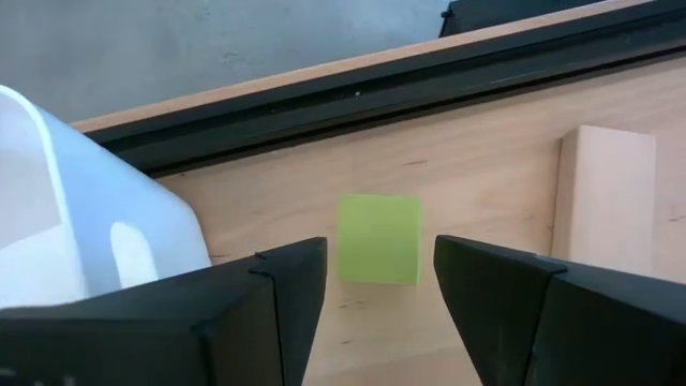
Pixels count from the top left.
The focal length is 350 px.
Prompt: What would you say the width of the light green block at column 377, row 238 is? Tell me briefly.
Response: My estimate is 28 millimeters.

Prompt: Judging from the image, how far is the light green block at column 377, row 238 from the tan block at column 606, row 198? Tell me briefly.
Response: Around 96 millimeters, point to point.

